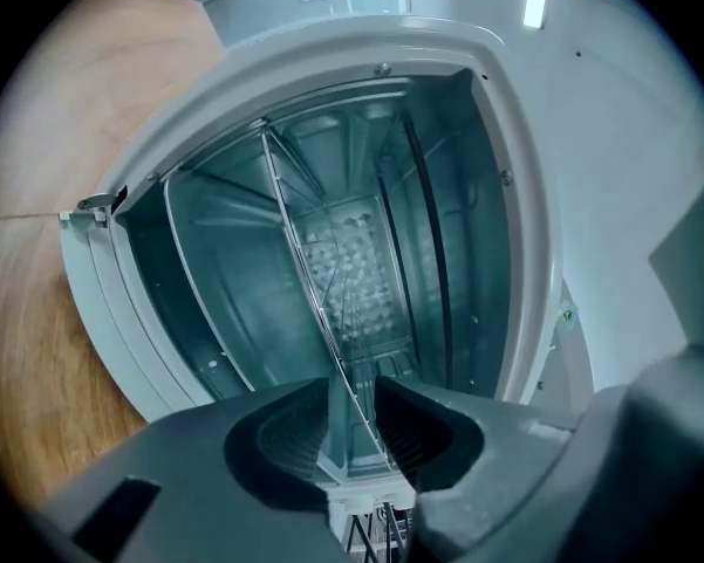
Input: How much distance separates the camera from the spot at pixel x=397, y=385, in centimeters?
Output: About 8.0 cm
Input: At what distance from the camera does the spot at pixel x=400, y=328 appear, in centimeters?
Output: About 34.9 cm
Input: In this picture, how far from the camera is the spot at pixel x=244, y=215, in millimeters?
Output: About 145 mm
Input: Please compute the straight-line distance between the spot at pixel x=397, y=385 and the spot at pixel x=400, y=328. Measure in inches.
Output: About 11.1 in
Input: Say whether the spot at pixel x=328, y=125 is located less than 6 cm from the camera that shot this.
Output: No
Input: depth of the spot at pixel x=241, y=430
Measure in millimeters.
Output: About 40 mm
